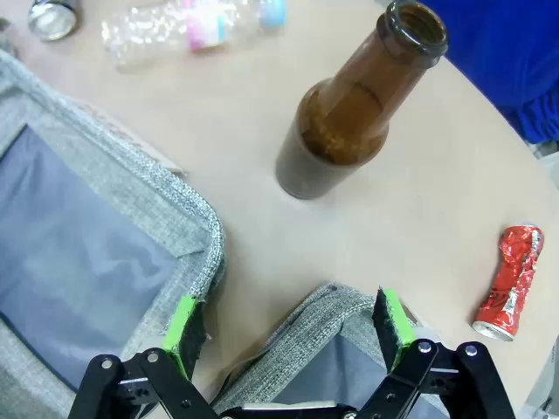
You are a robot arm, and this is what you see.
**Find the distance between the surface at [518, 298] and the crushed red can at [508, 282]. Give it in inches. Answer in a sentence.**
The estimated distance from the crushed red can at [508, 282] to the surface at [518, 298] is 0.9 inches.

**Is the surface at [344, 389] at a shallower depth than the surface at [297, 345]? Answer yes or no.**
No.

**which one closer to camera, the surface at [478, 183] or the surface at [259, 232]? Answer in a sentence.**
Of the two, the surface at [478, 183] and the surface at [259, 232], the one nearest the camera is the surface at [259, 232].

**Check: the crushed red can at [508, 282] nearer than 15 inches to camera? Answer yes or no.**
Yes.

**distance from camera to the surface at [103, 83]? Give it in inches. Answer in a sentence.**
The surface at [103, 83] sits 10.4 inches from the camera.

**I'd like to know the distance between the surface at [297, 345] and the surface at [259, 232]. Give it in inches. Answer in a sentence.**
The actual distance between the surface at [297, 345] and the surface at [259, 232] is close to 4.1 inches.

**So how far away from us is the surface at [518, 298] in this picture? Give it in inches. Answer in a sentence.**
Looking through the camera, the surface at [518, 298] is about 9.8 inches away.

**Check whether the distance from the camera to the surface at [291, 187] exceeds 20 inches. Answer yes or no.**
No.

